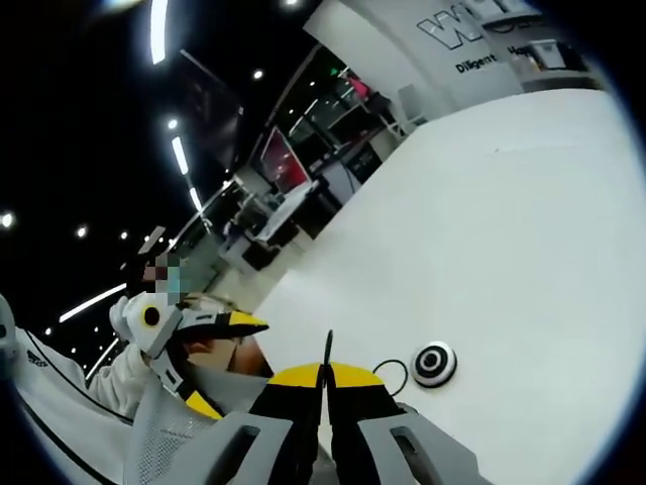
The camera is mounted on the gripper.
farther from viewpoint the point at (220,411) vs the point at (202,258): the point at (202,258)
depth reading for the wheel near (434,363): 0.148 meters
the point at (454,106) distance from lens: 1.354 meters
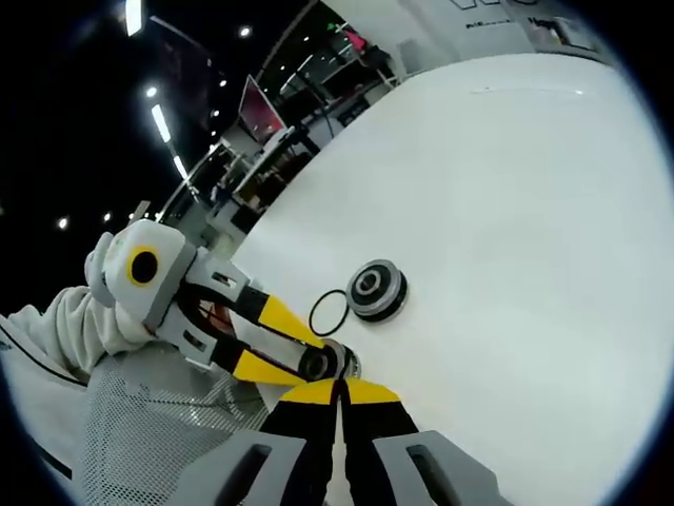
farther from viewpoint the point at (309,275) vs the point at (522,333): the point at (309,275)
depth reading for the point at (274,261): 0.326 meters
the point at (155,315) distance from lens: 0.125 meters
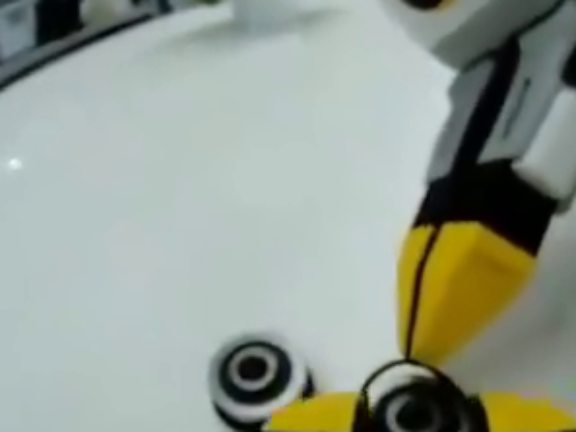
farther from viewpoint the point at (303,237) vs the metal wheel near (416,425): the point at (303,237)
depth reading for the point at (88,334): 0.210 meters
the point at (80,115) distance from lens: 0.521 meters
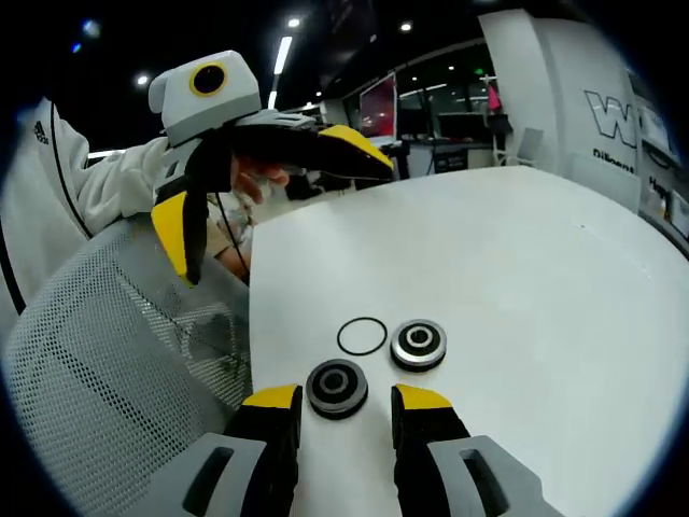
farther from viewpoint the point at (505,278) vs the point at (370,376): the point at (505,278)
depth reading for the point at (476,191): 0.474 meters
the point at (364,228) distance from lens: 0.377 meters
